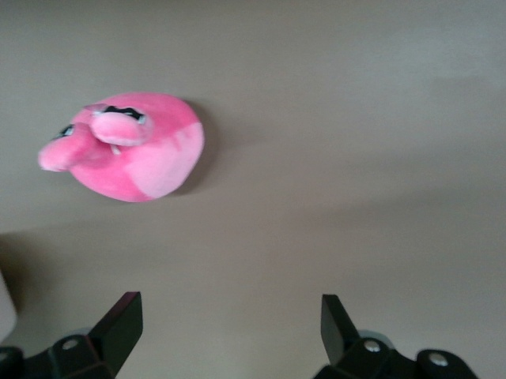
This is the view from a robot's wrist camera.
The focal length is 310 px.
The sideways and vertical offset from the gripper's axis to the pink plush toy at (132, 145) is 113 millimeters left and 88 millimeters up.
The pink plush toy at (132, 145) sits 216 millimeters from the gripper's fingertips.
